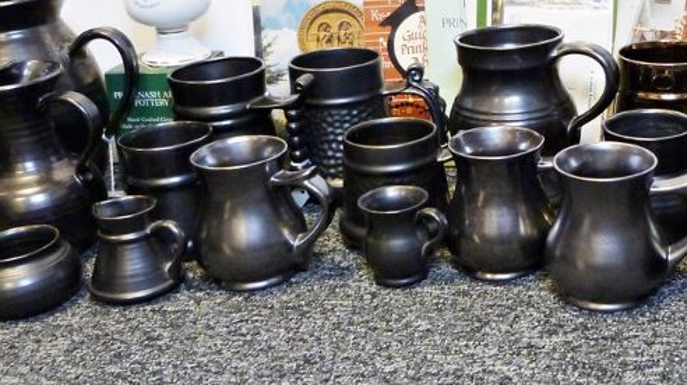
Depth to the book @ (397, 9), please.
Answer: Depth: 1.42 m.
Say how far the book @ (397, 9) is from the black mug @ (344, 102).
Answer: I get 0.16 m.
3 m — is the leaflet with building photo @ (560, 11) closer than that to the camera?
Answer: Yes
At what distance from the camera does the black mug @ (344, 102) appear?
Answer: It's roughly 1.28 m from the lens.
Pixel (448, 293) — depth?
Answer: 1.18 m, roughly.
